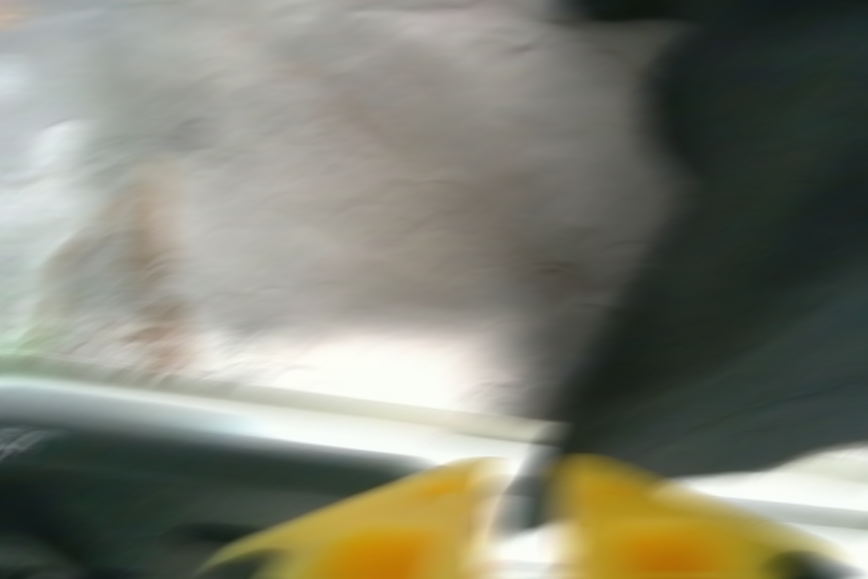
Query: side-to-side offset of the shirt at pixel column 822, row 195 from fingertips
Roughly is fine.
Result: The side offset from the fingertips to the shirt at pixel column 822, row 195 works out to 5 cm right.
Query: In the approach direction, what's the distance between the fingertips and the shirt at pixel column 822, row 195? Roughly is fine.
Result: The approach depth from the fingertips to the shirt at pixel column 822, row 195 is about 4 cm.
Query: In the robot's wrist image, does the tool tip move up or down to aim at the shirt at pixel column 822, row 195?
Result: In the camera picture, the jaws need to travel toward the shirt at pixel column 822, row 195 by going up.
